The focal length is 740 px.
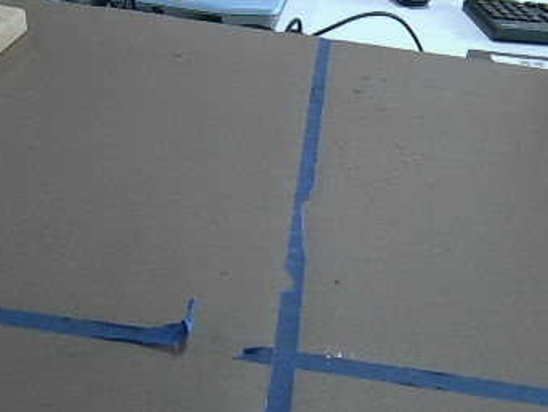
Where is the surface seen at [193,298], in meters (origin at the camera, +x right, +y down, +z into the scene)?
(-0.037, 0.042, 0.333)

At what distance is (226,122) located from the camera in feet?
1.62

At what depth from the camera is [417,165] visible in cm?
47.2

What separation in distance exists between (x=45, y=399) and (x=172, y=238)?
0.393ft

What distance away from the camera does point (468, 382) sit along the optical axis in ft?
1.02

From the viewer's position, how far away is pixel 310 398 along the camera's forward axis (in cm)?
29.3

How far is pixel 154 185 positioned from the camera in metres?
0.42

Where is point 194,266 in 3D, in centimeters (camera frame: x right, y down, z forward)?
(-3.8, 3.0, 35.8)

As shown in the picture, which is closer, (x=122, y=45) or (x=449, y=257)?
(x=449, y=257)

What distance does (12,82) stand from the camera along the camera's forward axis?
1.662ft

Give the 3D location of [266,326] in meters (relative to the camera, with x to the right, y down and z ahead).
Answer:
(-0.003, 0.053, 0.326)

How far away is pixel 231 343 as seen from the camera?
0.32m

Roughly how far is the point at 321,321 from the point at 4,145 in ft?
0.73

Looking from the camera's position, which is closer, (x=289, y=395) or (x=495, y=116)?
(x=289, y=395)

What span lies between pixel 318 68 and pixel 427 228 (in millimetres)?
223

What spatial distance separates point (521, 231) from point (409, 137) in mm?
116

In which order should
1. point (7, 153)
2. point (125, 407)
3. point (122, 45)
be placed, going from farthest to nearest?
point (122, 45), point (7, 153), point (125, 407)

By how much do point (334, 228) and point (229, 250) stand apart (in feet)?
0.21

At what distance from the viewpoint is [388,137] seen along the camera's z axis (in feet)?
1.65

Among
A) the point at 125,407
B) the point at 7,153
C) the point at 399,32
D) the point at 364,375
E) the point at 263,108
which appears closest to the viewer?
the point at 125,407

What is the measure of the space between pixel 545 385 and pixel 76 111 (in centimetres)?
32.6

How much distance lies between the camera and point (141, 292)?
0.34 m
